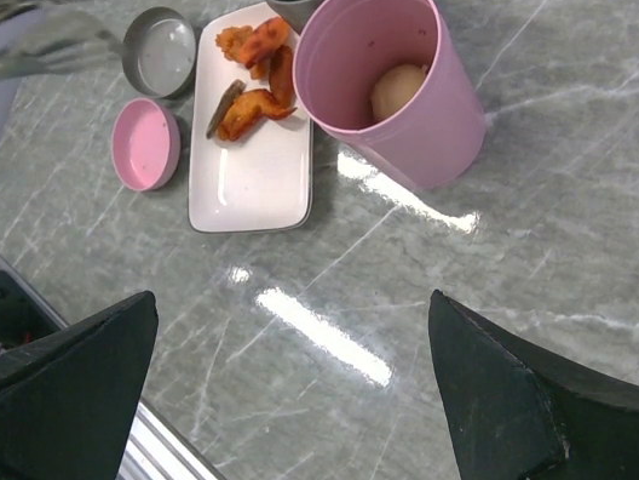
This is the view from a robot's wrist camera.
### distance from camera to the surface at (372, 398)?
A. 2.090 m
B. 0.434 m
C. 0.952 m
B

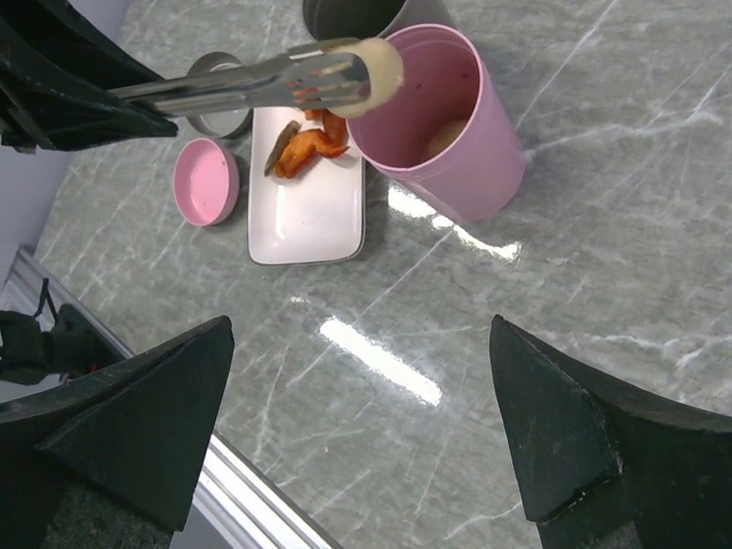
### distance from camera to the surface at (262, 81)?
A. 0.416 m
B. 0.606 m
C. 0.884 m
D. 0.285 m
D

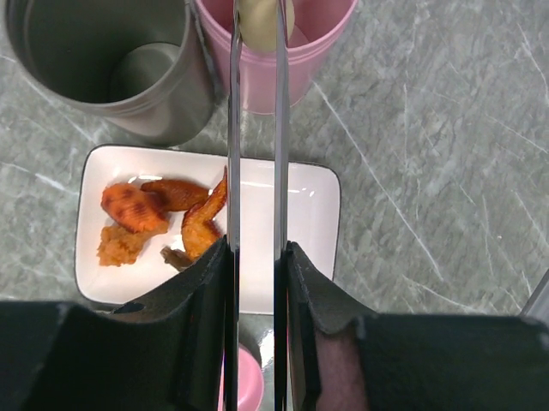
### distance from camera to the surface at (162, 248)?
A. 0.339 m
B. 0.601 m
A

